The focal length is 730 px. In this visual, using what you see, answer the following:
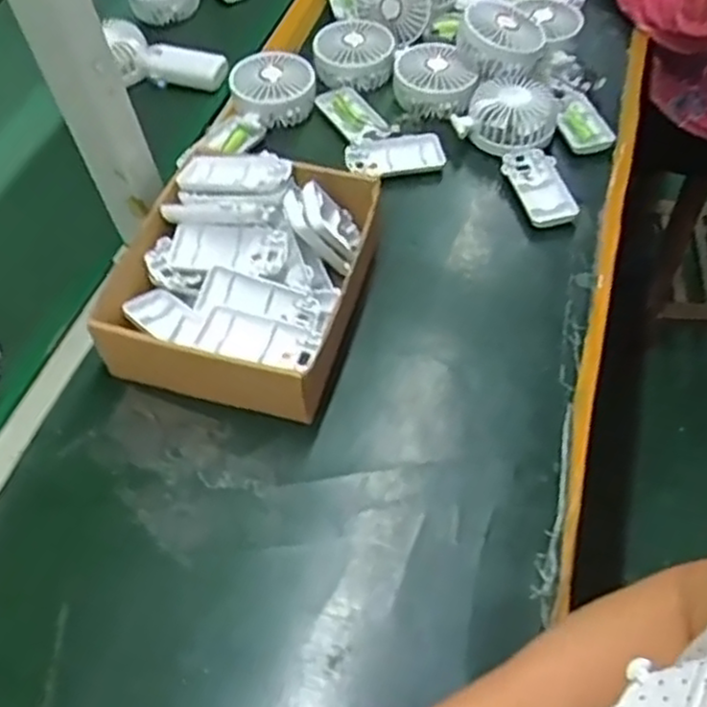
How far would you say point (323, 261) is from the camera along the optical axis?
61.1 centimetres

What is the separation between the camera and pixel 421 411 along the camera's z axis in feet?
1.873

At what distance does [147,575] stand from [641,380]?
1.113 metres

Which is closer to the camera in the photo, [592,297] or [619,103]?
[592,297]

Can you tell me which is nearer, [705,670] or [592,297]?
[705,670]

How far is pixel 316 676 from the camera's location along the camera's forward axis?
463 mm

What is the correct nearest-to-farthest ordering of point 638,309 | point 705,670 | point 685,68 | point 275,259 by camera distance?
point 705,670
point 275,259
point 685,68
point 638,309

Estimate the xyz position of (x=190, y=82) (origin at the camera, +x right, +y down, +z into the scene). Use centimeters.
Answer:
(-18.4, -30.5, 81.9)

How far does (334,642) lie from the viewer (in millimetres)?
473

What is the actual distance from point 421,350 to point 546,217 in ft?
0.638

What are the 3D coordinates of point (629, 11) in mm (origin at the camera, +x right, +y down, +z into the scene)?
(328, -405, 851)

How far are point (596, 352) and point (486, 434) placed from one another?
112 mm

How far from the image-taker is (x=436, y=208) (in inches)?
28.12

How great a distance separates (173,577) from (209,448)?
96mm

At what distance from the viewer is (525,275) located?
65.0 centimetres

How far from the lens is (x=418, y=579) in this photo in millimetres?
496

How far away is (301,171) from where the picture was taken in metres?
0.633

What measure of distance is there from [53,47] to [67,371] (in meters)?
0.244

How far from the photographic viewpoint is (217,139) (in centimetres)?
75.0

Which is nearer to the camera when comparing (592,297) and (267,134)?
(592,297)

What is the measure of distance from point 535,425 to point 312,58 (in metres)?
0.470

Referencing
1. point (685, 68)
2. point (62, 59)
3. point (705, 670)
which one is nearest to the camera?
point (705, 670)

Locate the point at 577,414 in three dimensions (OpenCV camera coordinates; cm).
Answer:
(17.2, 4.7, 55.9)
